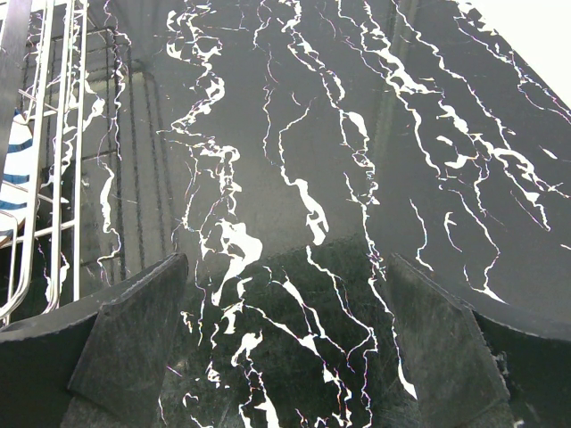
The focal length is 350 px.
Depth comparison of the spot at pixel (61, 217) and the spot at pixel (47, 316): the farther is the spot at pixel (61, 217).
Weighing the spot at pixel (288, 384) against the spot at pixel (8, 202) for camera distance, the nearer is the spot at pixel (288, 384).
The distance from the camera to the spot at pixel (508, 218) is 22.0 cm.
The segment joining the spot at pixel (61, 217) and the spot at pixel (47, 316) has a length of 20.3 cm.
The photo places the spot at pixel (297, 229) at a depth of 23.1 cm.
